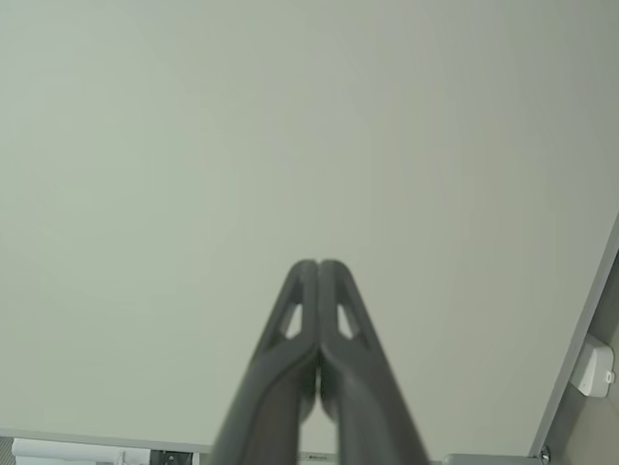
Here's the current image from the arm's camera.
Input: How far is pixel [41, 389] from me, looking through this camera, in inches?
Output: 35.6in
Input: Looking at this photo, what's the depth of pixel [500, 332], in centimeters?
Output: 80.6cm
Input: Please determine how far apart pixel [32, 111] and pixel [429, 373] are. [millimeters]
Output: 740mm
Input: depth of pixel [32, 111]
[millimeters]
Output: 670mm
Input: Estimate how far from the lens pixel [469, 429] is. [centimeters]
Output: 91.1cm
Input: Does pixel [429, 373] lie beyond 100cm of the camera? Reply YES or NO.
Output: NO
